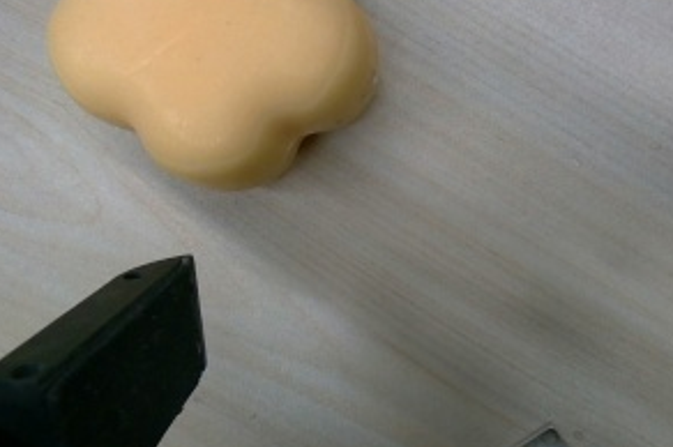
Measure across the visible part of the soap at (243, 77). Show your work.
Physical span ≈ 6.1 cm
Edge pixels: (58, 77), (376, 77)
Span in pixels = 376 - 58 = 318 px
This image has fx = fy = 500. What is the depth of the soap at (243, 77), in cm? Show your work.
Depth = focal length * physical span / span in pixels = 500 * 6.1 / 318 = 9.6 cm
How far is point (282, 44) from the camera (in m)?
0.090
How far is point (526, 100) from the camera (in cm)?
12.3
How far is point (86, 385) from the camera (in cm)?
6.0
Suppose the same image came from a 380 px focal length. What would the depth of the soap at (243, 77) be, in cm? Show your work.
Depth = focal length * physical span / span in pixels = 380 * 6.1 / 318 = 7.3 cm
